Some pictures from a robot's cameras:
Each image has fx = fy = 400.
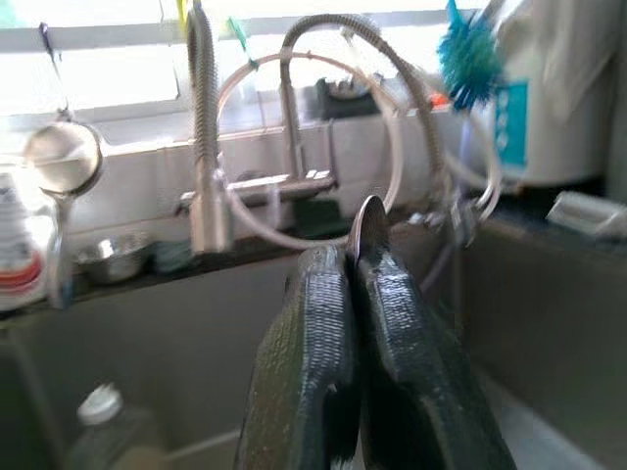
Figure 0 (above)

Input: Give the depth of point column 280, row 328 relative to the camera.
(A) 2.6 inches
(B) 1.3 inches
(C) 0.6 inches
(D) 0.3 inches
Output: (A)
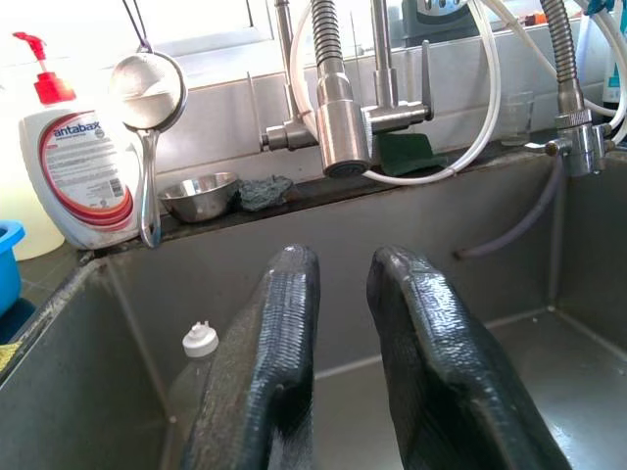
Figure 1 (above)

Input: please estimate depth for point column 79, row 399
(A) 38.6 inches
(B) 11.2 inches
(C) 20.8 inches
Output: (B)
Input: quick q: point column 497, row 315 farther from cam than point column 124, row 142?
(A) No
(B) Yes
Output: (B)
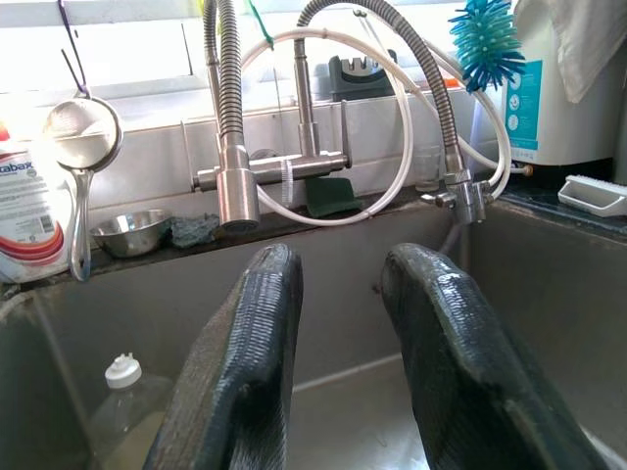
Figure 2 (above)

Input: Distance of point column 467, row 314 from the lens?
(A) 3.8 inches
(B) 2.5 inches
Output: (B)
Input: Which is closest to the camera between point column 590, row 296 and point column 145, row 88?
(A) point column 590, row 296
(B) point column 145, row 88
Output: (A)
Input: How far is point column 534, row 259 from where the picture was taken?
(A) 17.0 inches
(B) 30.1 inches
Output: (A)
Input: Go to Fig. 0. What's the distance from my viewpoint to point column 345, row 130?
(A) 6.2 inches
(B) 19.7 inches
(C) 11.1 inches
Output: (B)
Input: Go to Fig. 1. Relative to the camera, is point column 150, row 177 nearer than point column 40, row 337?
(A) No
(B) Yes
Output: (A)
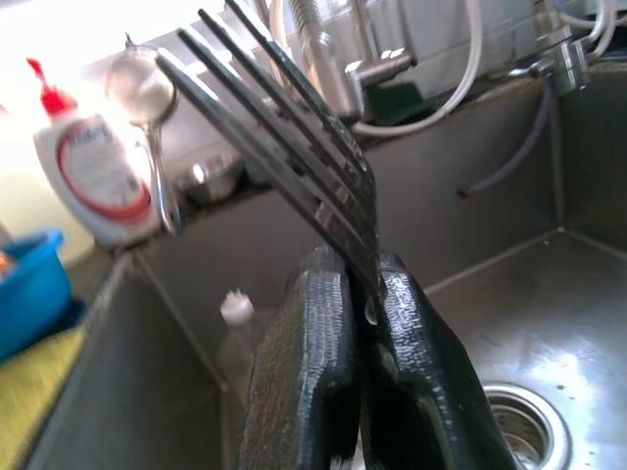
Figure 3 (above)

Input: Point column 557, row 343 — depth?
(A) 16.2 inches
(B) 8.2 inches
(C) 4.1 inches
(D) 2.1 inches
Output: (A)
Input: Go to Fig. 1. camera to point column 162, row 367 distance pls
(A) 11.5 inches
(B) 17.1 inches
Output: (B)
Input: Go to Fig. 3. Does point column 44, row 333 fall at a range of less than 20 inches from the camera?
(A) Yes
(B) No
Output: (A)
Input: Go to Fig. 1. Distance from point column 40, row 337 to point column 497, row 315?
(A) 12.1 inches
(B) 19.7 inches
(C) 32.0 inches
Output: (B)
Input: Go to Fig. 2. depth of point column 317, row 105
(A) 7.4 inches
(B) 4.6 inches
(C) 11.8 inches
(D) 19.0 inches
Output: (D)
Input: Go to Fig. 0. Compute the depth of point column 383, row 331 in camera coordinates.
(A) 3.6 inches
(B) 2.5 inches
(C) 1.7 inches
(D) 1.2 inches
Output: (B)
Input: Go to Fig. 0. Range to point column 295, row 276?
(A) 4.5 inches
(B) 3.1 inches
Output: (B)
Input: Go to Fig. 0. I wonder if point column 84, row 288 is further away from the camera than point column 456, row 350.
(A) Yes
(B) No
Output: (A)
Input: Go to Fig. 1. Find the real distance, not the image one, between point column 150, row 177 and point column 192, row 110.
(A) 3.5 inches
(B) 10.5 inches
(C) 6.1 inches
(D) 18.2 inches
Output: (A)
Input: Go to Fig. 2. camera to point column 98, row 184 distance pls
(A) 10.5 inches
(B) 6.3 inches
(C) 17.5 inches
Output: (C)
